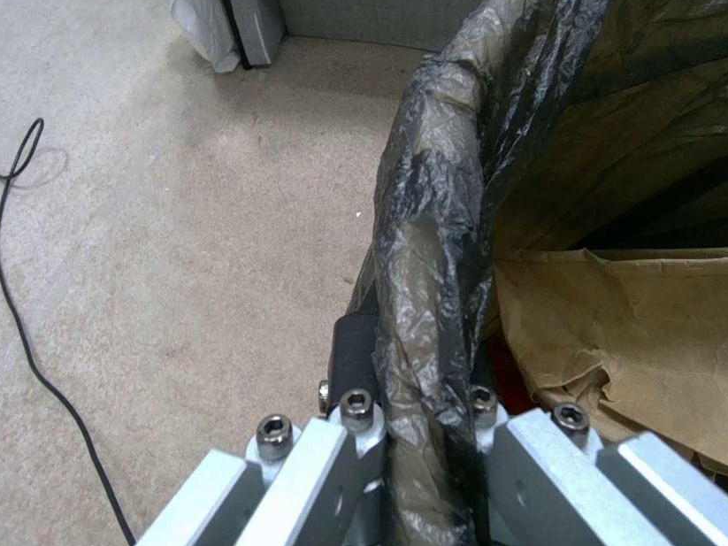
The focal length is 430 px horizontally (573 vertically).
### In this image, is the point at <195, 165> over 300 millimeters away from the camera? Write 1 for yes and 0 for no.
1

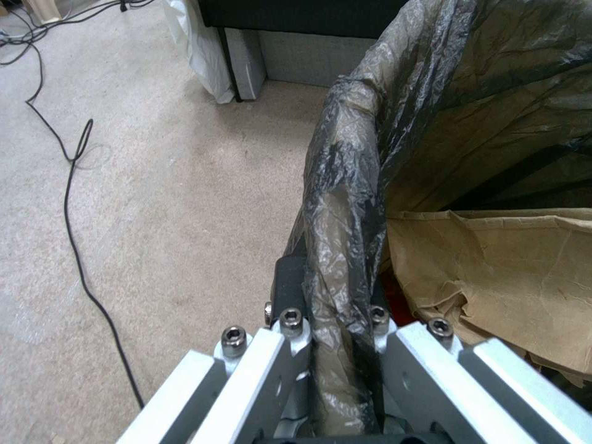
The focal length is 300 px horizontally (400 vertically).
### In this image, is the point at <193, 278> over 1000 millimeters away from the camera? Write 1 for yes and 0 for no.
0

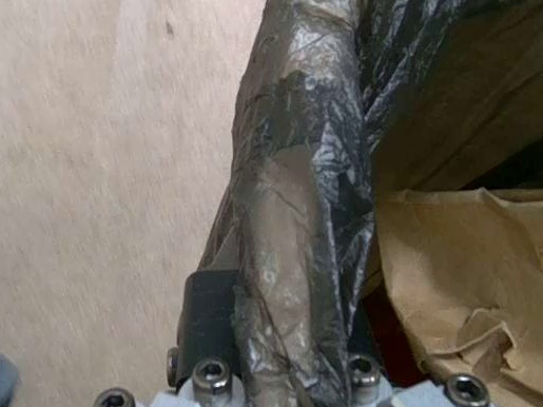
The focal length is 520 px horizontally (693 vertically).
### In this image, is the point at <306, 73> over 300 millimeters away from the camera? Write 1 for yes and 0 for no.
0

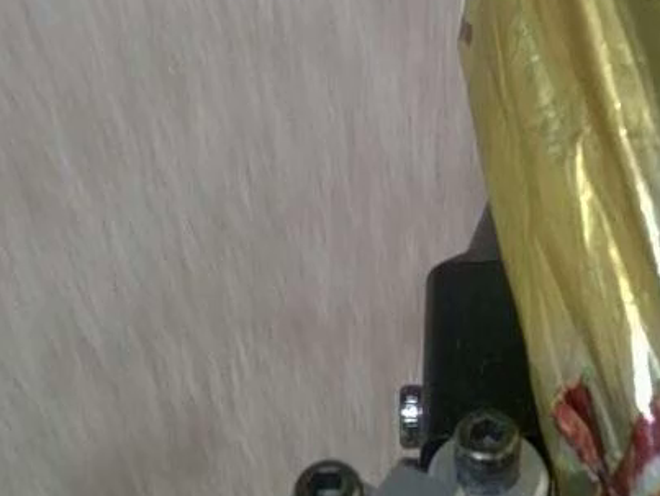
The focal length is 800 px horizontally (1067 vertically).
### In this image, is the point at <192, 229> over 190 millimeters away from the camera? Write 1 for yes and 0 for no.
1

